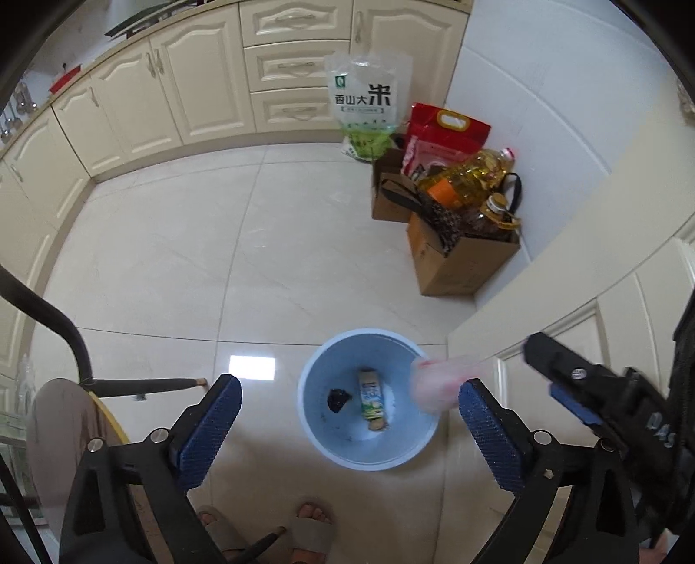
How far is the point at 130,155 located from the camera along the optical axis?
97.8 cm
